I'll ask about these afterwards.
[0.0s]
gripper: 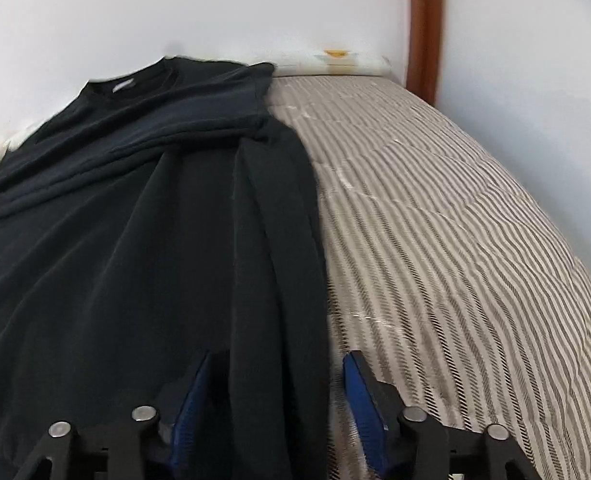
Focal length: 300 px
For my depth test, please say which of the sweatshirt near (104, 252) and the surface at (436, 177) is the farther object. the surface at (436, 177)
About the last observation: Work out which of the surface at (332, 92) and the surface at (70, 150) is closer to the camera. the surface at (70, 150)
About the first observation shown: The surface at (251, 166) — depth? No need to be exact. 8 inches
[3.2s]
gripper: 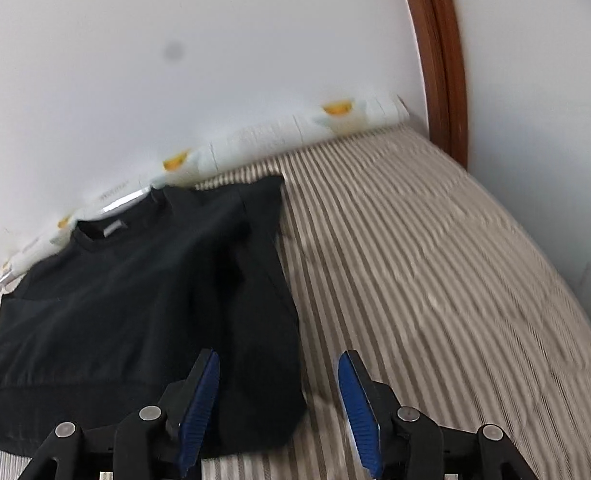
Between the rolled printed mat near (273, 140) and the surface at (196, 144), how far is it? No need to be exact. 4 inches
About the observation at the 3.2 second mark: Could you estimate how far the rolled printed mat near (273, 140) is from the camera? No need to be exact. 15 inches
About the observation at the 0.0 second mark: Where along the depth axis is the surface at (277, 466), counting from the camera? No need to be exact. 3 inches
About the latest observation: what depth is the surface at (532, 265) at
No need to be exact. 7 inches
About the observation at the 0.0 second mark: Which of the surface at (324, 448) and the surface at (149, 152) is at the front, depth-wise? the surface at (324, 448)
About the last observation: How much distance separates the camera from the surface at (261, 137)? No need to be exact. 15 inches
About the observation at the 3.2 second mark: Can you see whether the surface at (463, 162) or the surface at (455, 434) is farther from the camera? the surface at (463, 162)
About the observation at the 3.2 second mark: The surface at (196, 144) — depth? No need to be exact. 16 inches
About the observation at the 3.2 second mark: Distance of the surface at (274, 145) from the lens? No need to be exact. 15 inches
